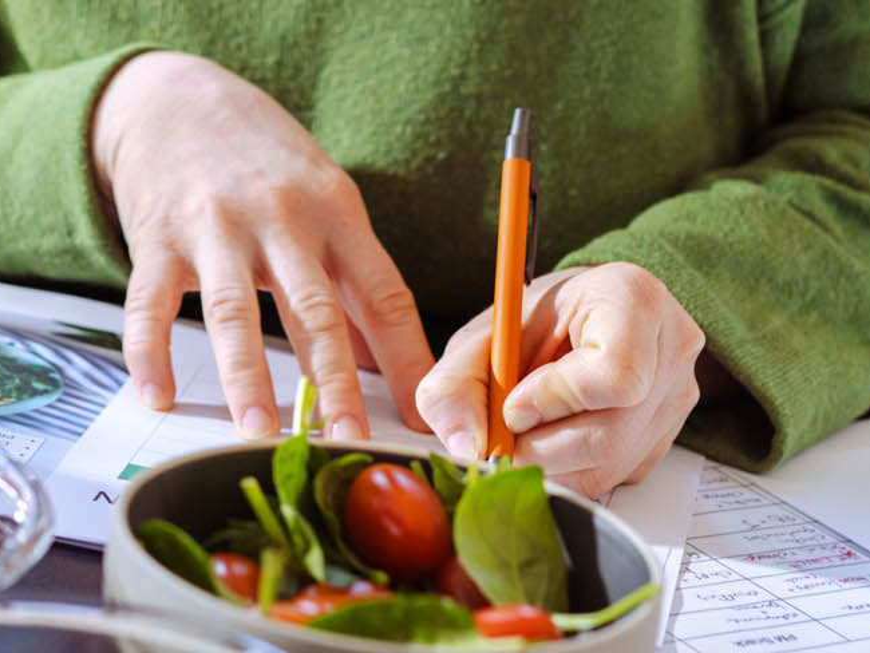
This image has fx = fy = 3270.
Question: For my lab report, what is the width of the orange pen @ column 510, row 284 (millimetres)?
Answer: 8 mm

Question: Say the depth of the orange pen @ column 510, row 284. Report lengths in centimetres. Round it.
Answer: 116 cm

